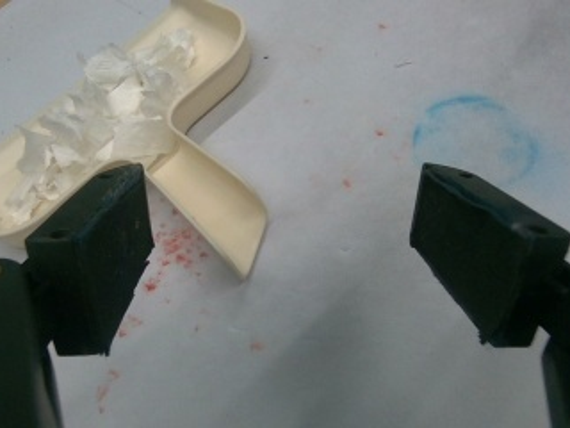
> How much extra distance from the camera does the surface at (212, 352) have compared with the surface at (113, 266)? Report lengths in centimeters.
5.7 centimeters.
> Next, the distance between the surface at (113, 266) and the surface at (0, 70). Report lengths in centimeters.
28.5 centimeters.
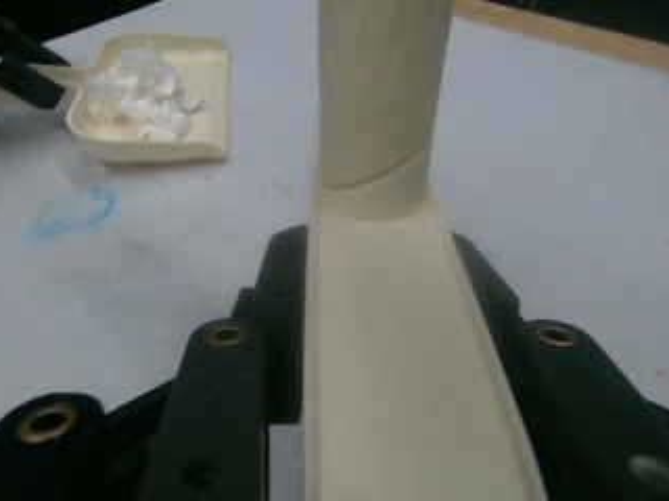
> How much extra distance from the camera does the surface at (316, 24) have compared with the surface at (588, 234)? Report lengths in centimeters.
21.3 centimeters.
> Next, the distance between the surface at (644, 113) and the surface at (509, 458). Report lengths in centimeters.
34.7 centimeters.
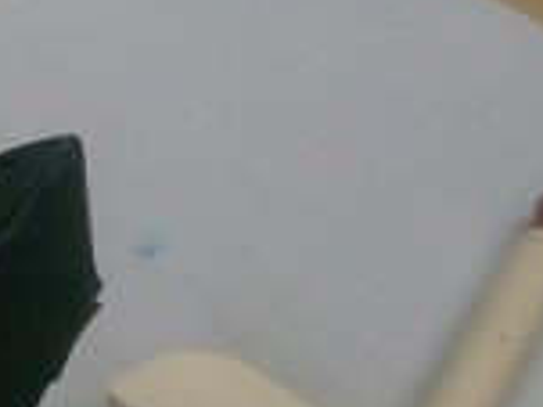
> How much extra distance from the camera does the surface at (519, 174) have compared with the surface at (127, 246)? Report lengths in centimeters.
6.4 centimeters.
> Next, the distance between the surface at (519, 174) and the surface at (415, 246). Report lengths in centimeters.
7.2 centimeters.
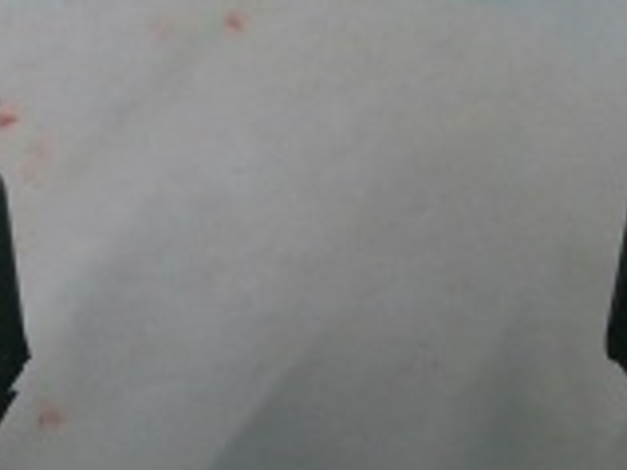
> How much extra distance from the camera does the surface at (96, 100) have compared with the surface at (526, 163)? Report lengths in centimeters.
2.3 centimeters.
> Next, the distance between the surface at (25, 448) and the surface at (124, 195). Report lengths in centimeters.
4.4 centimeters.
